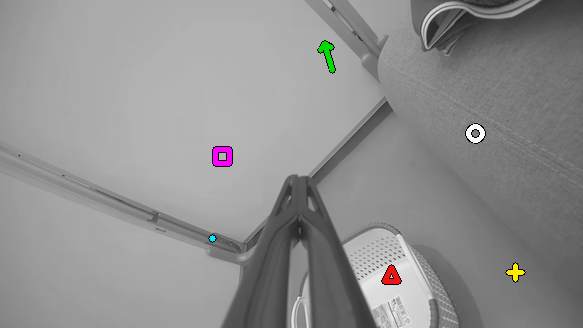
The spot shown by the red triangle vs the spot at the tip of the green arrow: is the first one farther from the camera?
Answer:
no
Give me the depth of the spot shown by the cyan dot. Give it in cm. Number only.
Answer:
103.7
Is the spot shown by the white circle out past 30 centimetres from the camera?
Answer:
no
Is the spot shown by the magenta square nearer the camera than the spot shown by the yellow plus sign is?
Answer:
no
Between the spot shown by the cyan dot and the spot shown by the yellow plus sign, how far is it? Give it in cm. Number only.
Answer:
102.0
